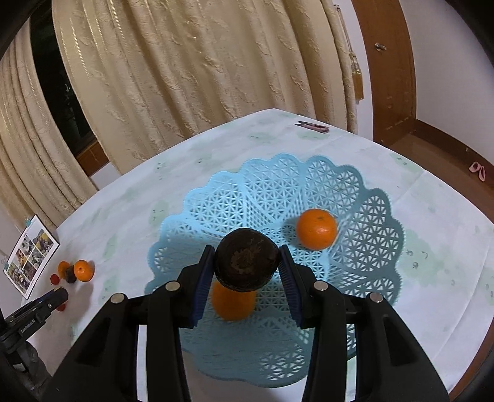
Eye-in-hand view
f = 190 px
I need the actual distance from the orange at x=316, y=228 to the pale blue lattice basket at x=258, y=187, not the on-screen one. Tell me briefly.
It comes to 9.3 centimetres.
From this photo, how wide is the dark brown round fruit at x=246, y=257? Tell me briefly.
roughly 3.8 centimetres
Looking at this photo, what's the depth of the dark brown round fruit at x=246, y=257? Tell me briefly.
Roughly 10.7 centimetres.
